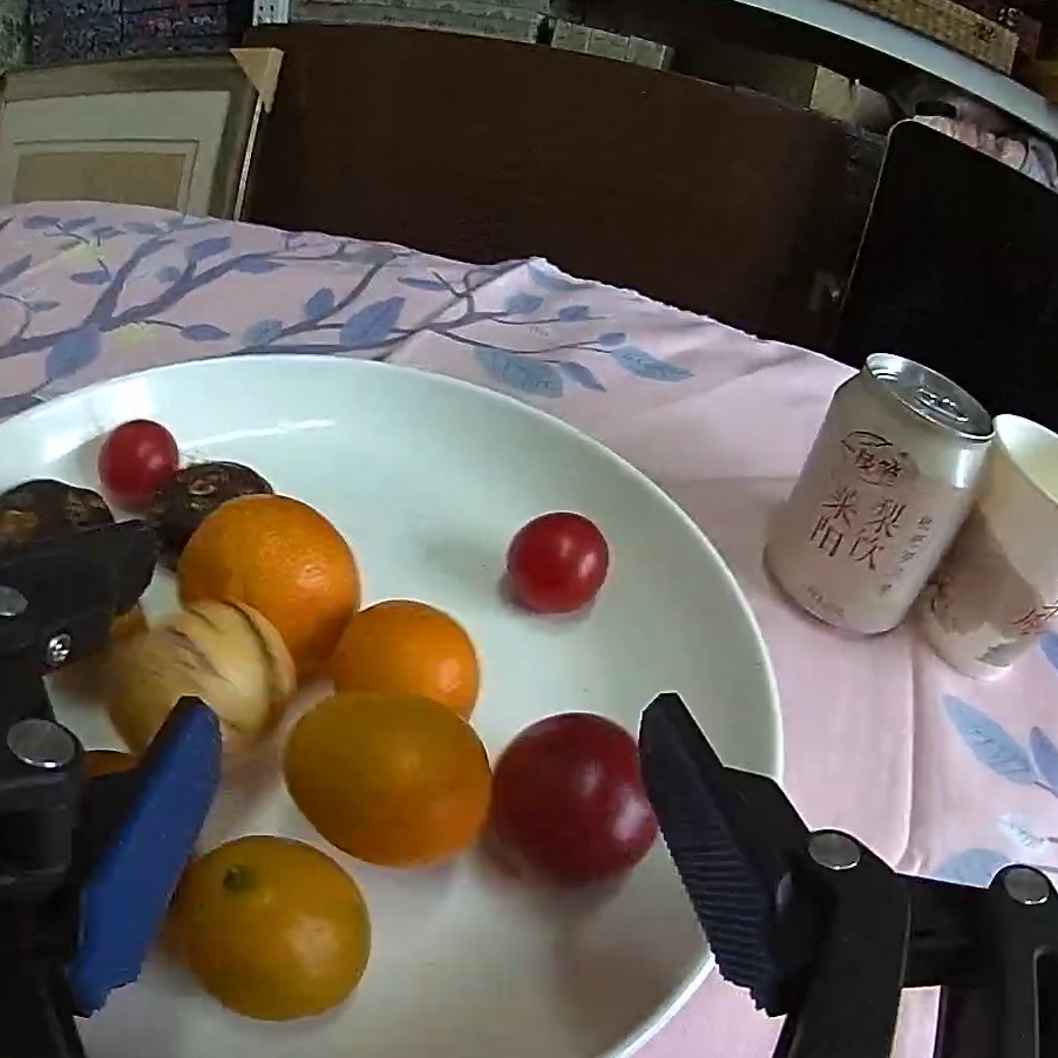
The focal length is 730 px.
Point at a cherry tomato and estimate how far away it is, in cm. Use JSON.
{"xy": [561, 554], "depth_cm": 20.6}
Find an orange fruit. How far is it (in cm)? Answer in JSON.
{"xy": [392, 777], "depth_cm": 12.0}
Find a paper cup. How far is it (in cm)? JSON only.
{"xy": [1044, 528], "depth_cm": 17.3}
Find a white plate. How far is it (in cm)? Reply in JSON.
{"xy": [496, 999], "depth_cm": 12.4}
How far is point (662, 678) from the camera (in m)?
0.192
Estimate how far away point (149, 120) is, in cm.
95.2
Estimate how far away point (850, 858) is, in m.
0.071
